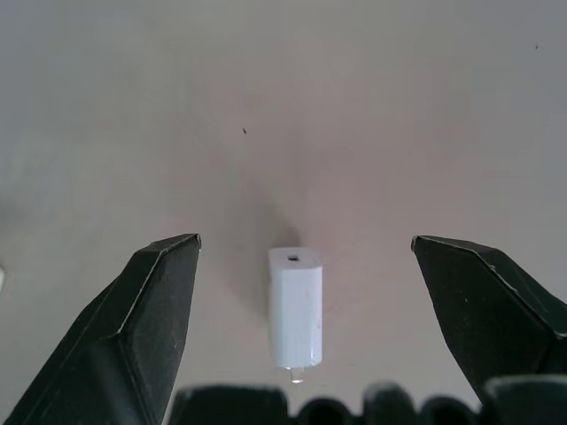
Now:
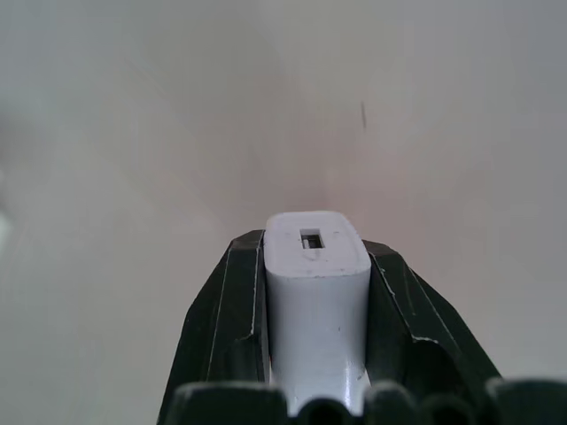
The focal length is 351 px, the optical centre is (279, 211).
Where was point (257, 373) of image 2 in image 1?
on the gripper
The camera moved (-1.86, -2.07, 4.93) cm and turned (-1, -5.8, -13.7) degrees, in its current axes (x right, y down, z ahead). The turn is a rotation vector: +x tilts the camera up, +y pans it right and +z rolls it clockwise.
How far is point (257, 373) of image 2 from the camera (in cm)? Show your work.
Same point in image 1: it moves with the camera, so can't triangulate
Estimated depth ~ 6.2 cm
